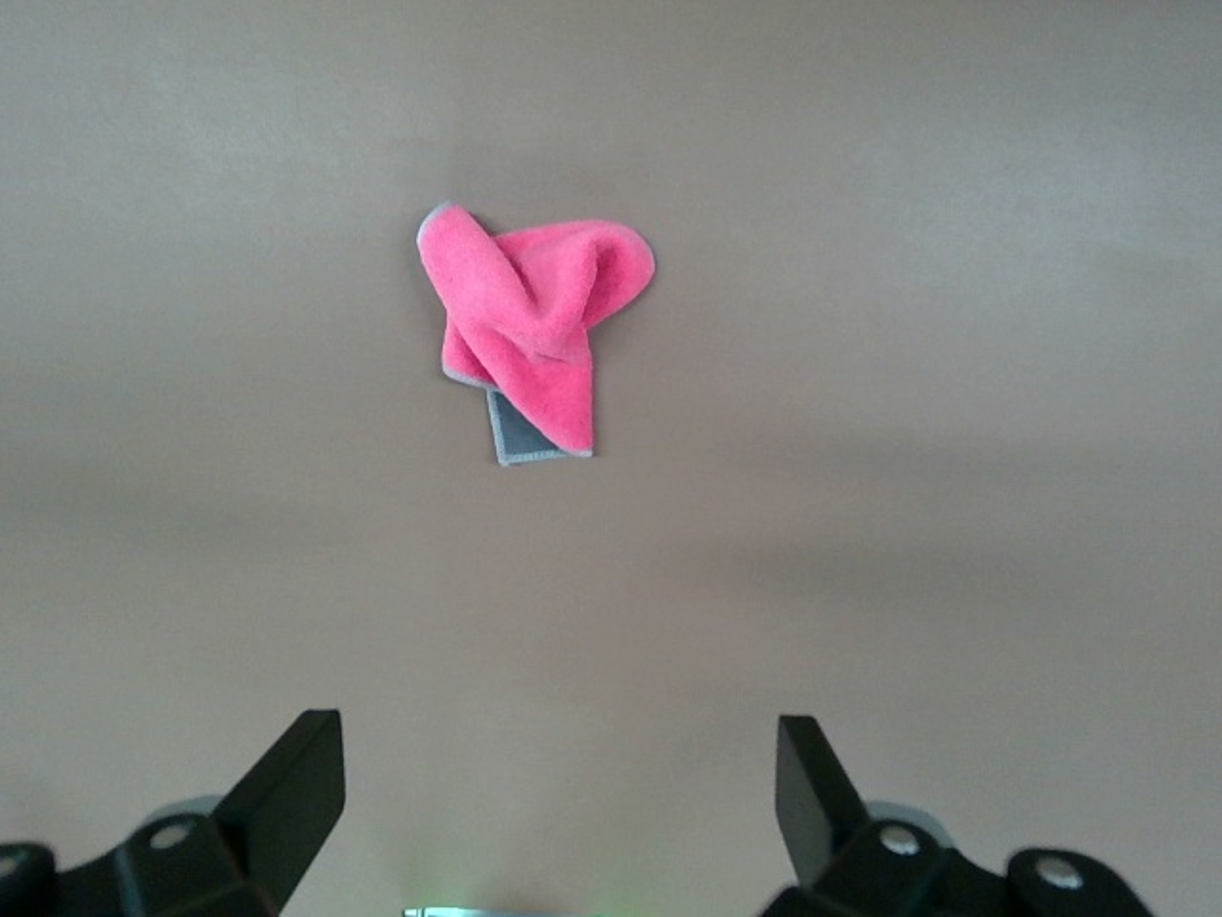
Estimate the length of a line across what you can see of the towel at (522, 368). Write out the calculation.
Physical size ~ 16.9 cm
Edge pixels: (512, 462), (538, 228)
Size in pixels = sqrt((538 - 512)**2 + (462 - 228)**2) = 235 px
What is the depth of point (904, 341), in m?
0.541
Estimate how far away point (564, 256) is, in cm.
47.9
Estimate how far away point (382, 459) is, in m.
0.556
